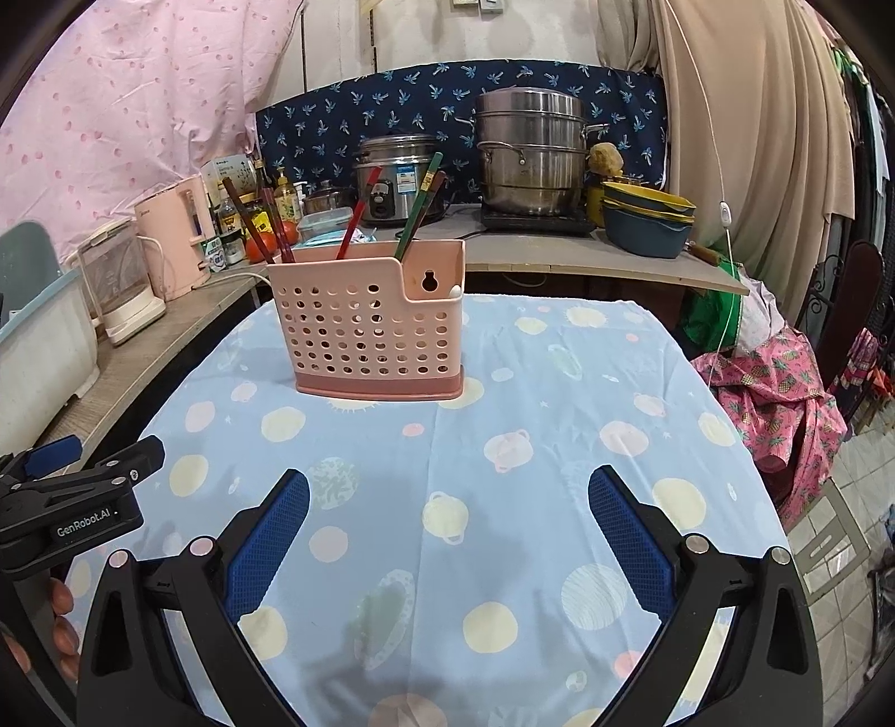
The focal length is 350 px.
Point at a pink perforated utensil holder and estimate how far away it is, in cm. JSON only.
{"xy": [371, 326], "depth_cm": 30.6}
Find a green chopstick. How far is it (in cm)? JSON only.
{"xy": [436, 160], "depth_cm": 26.4}
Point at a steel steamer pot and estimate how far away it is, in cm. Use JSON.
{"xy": [532, 132], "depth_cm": 61.4}
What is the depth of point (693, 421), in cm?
29.9
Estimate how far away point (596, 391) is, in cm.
34.8
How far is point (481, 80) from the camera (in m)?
0.795
